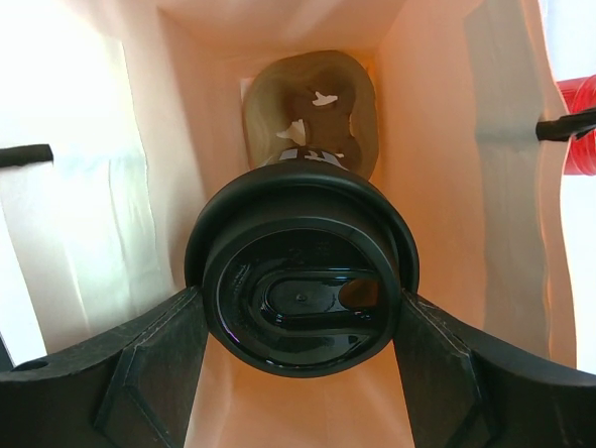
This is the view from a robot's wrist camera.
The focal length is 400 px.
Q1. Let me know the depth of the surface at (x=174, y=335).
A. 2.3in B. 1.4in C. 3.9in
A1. C

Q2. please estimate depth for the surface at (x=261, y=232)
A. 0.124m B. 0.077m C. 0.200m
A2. A

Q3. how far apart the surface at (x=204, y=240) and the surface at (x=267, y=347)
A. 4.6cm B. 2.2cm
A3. A

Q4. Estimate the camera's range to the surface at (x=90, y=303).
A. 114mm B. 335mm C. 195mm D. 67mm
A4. A

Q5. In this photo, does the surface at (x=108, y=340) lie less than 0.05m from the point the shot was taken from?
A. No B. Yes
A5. A

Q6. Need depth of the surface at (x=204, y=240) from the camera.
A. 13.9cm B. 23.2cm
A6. A

